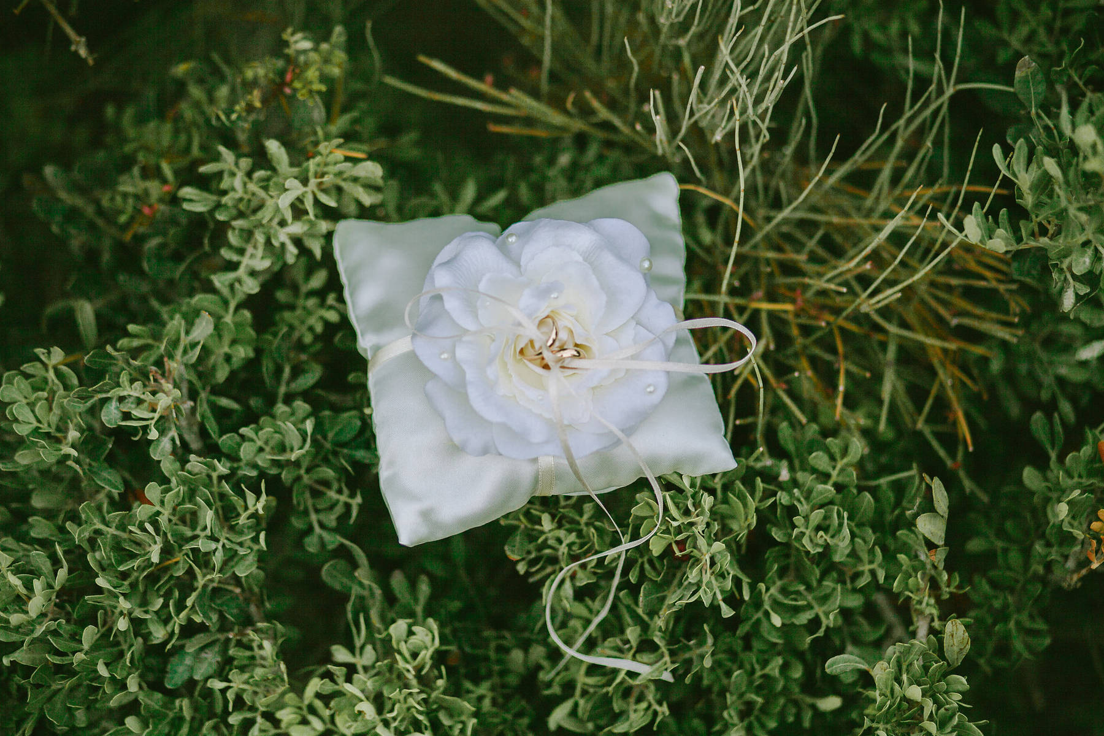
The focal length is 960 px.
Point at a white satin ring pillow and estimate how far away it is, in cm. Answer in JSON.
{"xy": [423, 435], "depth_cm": 44.4}
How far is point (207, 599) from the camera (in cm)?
46.2
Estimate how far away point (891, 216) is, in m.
0.552
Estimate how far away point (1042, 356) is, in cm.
52.3
